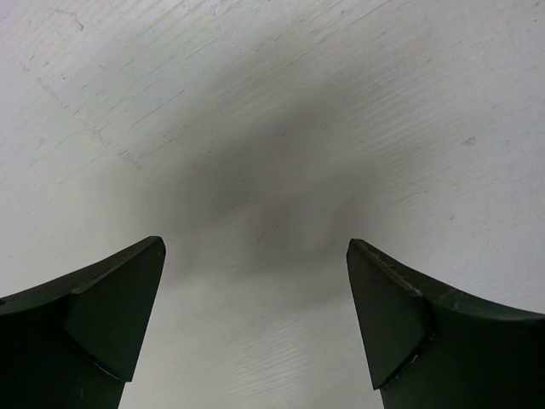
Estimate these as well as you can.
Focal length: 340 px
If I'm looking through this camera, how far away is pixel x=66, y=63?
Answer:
13.9 cm
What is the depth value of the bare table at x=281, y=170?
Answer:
16.5 cm
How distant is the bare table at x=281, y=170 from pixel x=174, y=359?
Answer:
17.0 cm
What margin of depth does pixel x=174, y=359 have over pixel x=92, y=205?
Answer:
6.9 cm
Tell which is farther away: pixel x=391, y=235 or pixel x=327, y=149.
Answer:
Pixel x=391, y=235
